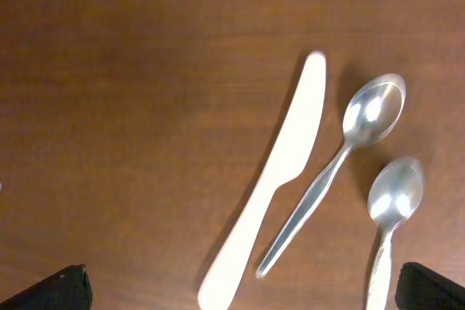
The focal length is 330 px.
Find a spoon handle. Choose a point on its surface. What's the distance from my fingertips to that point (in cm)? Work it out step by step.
Where the fingertips would meet: pixel (242, 281), depth ≈ 9.5 cm
Spoon handle: pixel (315, 194), depth ≈ 20.3 cm
Forward = object depth − fingertip depth = 20.3 − 9.5 = 10.8 cm
Right of the fingertips ≈ 4.4 cm
Down from the fingertips ≈ -1.6 cm
Distance = √(forward² + right² + down²) = √(10.8² + 4.4² + (-1.6)²) = 11.8 cm
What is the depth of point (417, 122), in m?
0.191
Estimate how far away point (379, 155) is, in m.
0.196
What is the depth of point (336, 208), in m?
0.202
